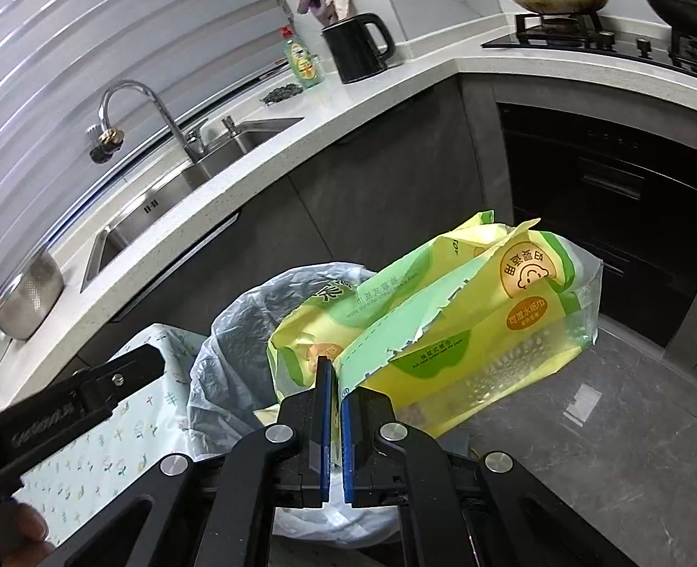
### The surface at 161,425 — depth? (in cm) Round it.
around 28 centimeters

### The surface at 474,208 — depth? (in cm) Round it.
around 92 centimeters

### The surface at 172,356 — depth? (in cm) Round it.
around 37 centimeters

